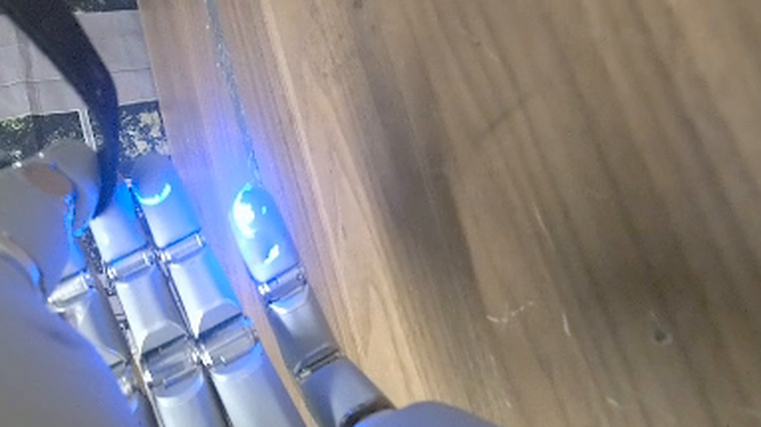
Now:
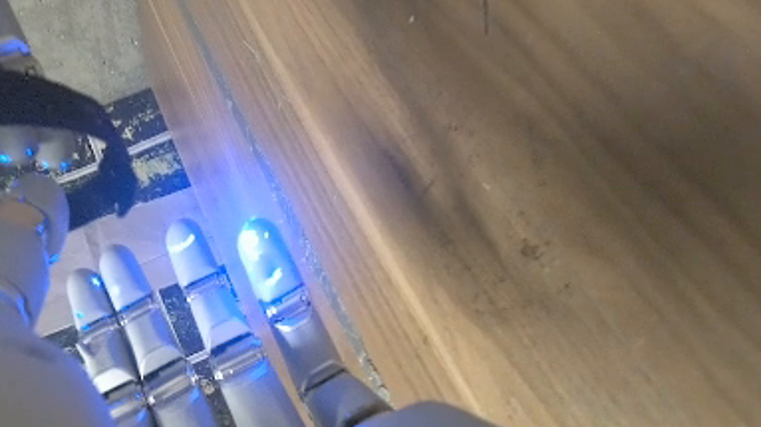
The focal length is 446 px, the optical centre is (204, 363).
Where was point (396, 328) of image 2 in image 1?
[275, 117]
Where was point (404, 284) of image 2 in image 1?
[284, 67]
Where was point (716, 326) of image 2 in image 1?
[436, 35]
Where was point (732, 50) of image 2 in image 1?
out of view
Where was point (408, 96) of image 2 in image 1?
out of view
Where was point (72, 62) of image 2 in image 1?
out of view
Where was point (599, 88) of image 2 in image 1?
out of view
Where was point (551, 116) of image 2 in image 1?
out of view
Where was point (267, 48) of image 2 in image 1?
out of view
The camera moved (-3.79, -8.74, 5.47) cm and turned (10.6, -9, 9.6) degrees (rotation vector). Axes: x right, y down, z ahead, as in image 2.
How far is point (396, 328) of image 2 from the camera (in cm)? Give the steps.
In image 1: (275, 117)
Lens distortion: small, but non-square pixels can throw off triangulation
Depth by eye: about 26.1 cm
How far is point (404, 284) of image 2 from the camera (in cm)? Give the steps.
In image 1: (284, 67)
Lens distortion: small, but non-square pixels can throw off triangulation
Depth by eye: about 24.1 cm
